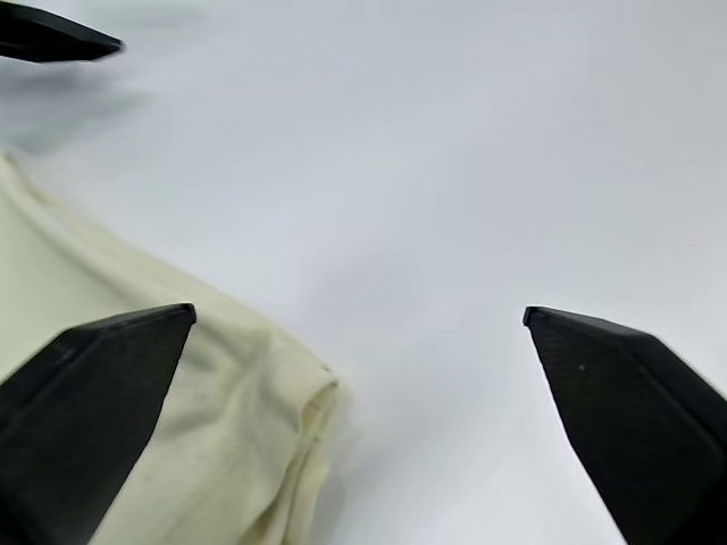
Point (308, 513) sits 10.7 cm from the camera.
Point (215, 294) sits 14.0 cm from the camera.
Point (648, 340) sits 6.4 cm from the camera.
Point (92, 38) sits 17.9 cm from the camera.
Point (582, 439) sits 7.5 cm from the camera.
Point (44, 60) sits 17.9 cm from the camera.
